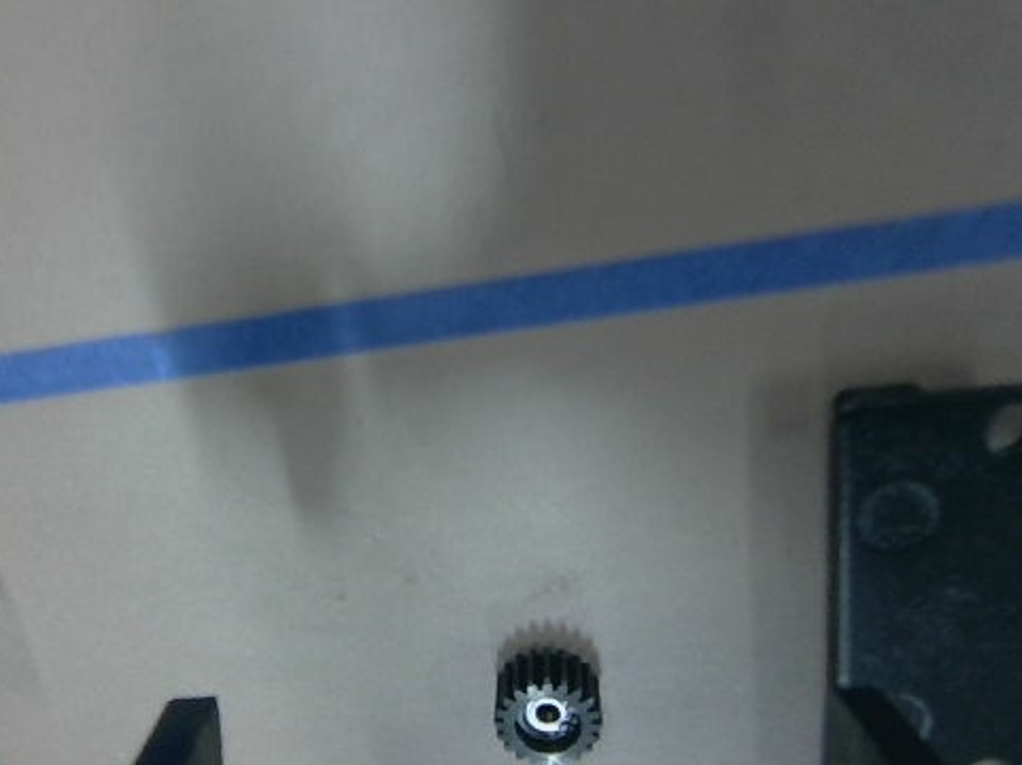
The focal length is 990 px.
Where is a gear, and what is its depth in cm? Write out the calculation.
Location: (549, 712)
Edges: (496, 707), (600, 707)
Span in the image = 600 - 496 = 104 px
Actual span: about 2.1 cm
Depth = focal length * actual span / span in the image = 990 * 2.1 / 104 = 20.0 cm
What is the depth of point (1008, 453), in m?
0.170
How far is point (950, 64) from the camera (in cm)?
15.7
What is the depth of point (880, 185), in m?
0.164
